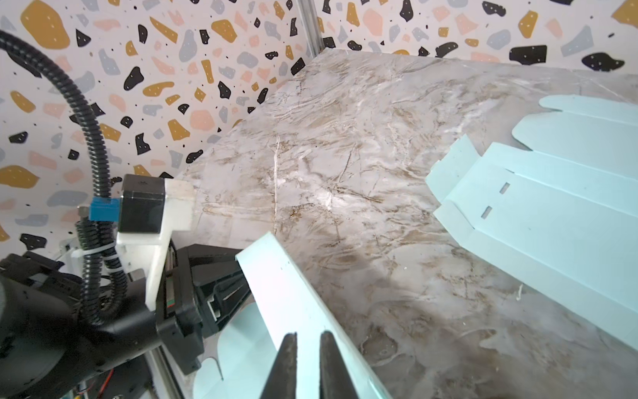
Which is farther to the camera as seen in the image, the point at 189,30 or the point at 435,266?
the point at 189,30

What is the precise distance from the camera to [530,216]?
31.5 cm

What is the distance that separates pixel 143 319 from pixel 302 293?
127 mm

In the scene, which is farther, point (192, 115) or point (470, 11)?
point (192, 115)

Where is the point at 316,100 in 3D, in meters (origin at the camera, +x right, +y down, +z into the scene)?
(-0.008, -0.217, 0.607)

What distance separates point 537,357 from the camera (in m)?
0.241

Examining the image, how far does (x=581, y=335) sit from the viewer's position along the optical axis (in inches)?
9.54

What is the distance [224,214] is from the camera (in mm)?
462

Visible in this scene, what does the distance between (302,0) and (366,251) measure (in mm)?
690

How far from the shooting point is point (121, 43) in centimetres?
49.1

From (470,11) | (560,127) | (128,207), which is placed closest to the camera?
(128,207)

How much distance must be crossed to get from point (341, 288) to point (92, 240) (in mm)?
250

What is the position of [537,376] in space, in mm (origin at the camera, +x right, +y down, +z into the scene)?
(187, 143, 233)

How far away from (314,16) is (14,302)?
82.6 centimetres

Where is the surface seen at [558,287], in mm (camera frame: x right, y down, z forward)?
(234, 80, 266)

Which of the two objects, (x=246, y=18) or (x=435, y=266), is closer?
(x=435, y=266)

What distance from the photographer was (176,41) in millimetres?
554

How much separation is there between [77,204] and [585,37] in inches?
38.36

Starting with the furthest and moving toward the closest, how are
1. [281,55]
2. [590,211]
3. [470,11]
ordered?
[281,55] > [470,11] > [590,211]

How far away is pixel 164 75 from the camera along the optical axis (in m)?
0.560

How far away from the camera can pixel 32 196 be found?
47.4 centimetres

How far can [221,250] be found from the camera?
0.246 metres

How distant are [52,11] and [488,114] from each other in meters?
0.742
